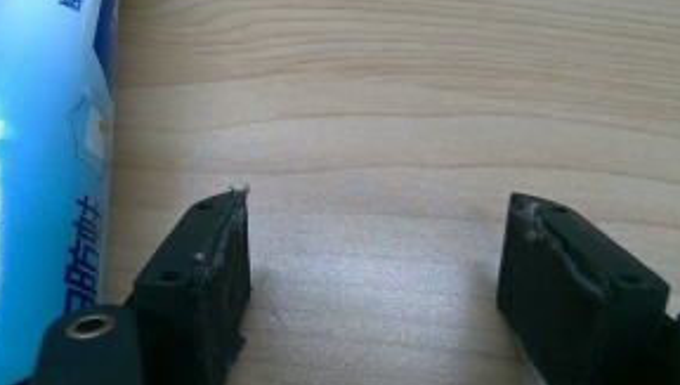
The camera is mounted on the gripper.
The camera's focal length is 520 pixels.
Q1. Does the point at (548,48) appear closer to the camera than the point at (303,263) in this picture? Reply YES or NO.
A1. NO

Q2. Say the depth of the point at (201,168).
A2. That's 12.4 cm.

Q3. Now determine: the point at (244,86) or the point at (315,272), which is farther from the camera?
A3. That's the point at (244,86).

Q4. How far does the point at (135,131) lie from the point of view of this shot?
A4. It's roughly 13.0 cm from the lens.

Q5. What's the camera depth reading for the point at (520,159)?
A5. The point at (520,159) sits about 12.8 cm away.

